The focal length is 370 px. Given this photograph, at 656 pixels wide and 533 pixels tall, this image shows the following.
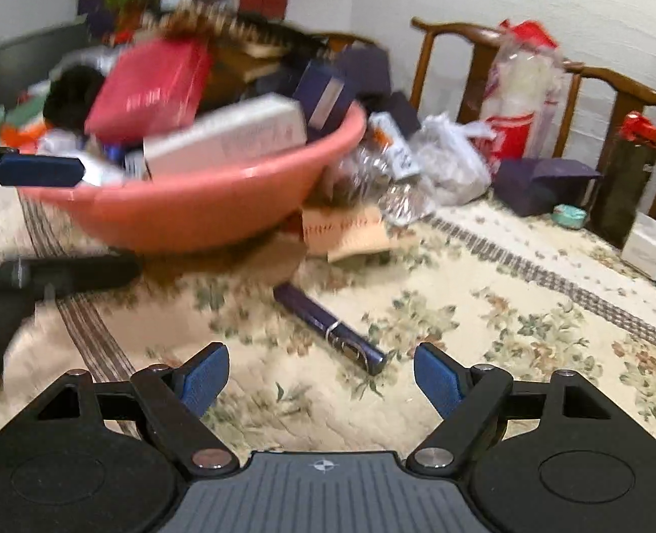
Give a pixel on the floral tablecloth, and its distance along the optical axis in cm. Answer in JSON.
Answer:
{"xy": [489, 314], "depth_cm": 28.6}

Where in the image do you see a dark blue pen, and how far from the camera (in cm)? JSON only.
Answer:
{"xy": [330, 327], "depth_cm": 25.3}

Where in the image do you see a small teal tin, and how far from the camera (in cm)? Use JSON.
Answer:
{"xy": [571, 215], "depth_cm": 39.8}

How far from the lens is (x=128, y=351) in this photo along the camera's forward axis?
0.23 metres

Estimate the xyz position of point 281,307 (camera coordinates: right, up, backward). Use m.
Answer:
(-0.034, -0.031, -0.279)

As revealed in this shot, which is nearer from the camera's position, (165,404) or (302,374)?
(165,404)

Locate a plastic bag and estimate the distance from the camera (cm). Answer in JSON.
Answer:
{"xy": [453, 158], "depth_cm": 42.8}

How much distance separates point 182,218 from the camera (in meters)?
0.24

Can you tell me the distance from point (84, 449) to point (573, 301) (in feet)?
1.21

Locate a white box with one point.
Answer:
(655, 243)

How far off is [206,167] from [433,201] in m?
0.27

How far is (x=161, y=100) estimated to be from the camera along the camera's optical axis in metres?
0.22

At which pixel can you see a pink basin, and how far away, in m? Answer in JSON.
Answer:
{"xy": [212, 203], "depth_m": 0.237}

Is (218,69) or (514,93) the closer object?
(218,69)

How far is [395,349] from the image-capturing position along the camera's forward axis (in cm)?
25.4

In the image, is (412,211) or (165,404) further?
(412,211)

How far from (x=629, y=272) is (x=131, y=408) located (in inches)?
18.88

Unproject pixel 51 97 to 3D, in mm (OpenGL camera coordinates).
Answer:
(-266, 161, -263)

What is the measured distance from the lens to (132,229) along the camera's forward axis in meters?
0.24

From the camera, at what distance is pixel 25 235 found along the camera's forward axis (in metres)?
0.32

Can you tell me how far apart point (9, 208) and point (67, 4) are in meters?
1.61

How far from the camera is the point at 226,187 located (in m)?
0.22

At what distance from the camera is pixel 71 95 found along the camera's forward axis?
265mm
